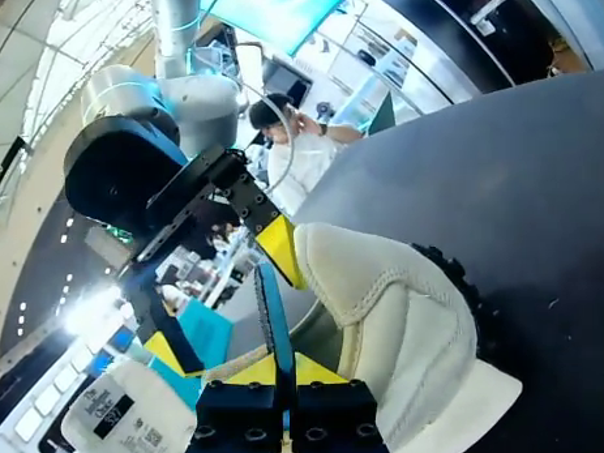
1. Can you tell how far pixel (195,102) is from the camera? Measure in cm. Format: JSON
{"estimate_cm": 28.9}
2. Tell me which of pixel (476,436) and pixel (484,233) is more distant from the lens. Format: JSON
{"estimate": "pixel (484,233)"}
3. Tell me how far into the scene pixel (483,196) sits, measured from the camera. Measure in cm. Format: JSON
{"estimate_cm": 19.8}
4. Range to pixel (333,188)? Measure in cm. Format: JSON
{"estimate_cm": 69.7}
